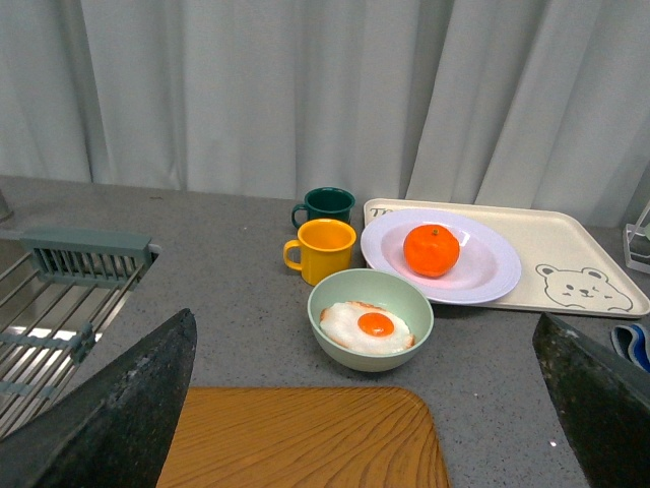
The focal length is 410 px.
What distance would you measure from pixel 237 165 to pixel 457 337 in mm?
471

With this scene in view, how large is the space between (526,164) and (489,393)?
421 millimetres

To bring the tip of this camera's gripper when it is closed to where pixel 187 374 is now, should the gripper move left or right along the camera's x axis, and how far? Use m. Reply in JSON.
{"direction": "left", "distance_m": 0.042}

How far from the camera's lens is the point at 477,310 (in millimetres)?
531

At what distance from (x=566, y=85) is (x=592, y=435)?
660 millimetres

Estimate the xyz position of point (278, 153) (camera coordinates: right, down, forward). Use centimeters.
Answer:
(-7.9, -16.9, 70.5)

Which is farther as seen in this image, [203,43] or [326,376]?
[203,43]

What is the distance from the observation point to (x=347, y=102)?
0.652 metres

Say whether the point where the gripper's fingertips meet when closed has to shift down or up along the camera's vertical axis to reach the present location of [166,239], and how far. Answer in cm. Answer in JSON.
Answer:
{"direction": "up", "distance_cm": 3.5}

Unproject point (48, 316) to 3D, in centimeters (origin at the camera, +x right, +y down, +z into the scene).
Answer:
(-39.9, 9.6, 58.1)

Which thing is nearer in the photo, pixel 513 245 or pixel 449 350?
pixel 449 350

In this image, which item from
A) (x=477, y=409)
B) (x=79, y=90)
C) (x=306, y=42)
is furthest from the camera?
(x=79, y=90)

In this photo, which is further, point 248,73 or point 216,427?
point 248,73

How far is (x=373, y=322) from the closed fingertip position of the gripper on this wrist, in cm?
36.5

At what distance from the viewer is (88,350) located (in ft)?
1.615

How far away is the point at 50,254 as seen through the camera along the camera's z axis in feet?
2.113

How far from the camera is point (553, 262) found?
2.056 feet

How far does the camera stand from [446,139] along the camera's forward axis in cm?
65.8

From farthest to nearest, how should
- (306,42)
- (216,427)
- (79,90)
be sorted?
(79,90) > (306,42) > (216,427)

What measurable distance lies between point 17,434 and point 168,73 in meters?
0.715

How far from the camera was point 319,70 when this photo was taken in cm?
63.4

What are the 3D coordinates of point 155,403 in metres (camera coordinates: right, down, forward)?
(-0.033, 0.030, 0.079)

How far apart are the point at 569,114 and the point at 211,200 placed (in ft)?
2.022

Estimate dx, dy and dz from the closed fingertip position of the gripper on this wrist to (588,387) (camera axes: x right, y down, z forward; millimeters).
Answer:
(42, 9, -22)

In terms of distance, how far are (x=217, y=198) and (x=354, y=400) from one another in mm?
491

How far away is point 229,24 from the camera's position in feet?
1.973

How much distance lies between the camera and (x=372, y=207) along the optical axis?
726 millimetres
